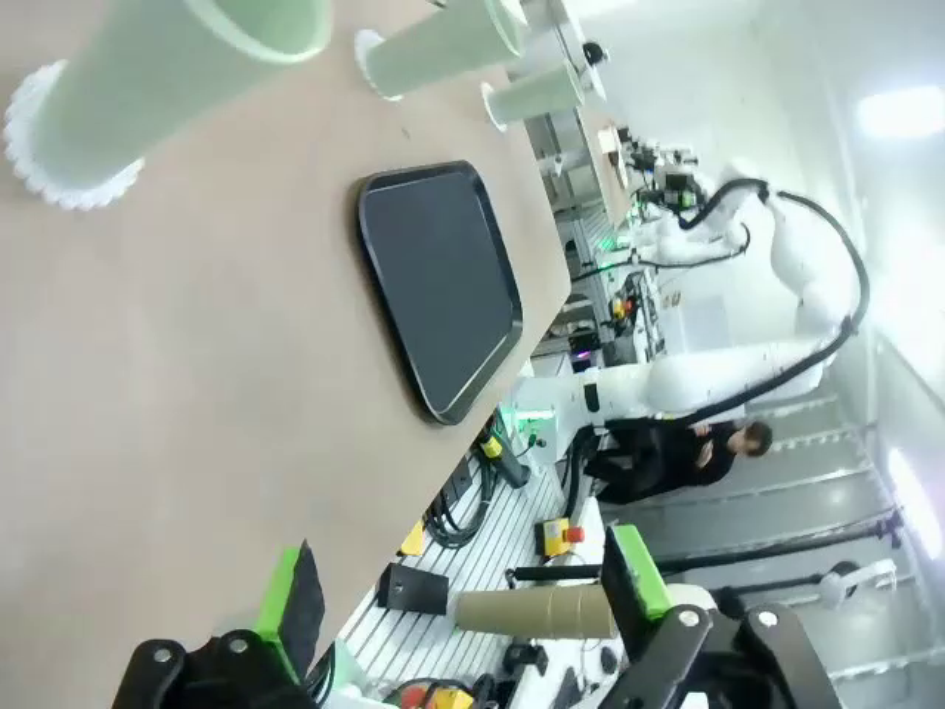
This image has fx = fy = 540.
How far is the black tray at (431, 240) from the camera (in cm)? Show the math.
True span ≈ 26.1 cm
Edge pixels: (407, 171), (482, 387)
Apparent span = √((482 − 407)² + (387 − 171)²) = 229 px
Distance from the camera = focal length × true span ÷ apparent span = 540 × 26.1 ÷ 229 = 61.5 cm
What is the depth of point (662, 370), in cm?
95.5
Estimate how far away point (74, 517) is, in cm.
20.3
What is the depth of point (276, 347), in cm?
35.8
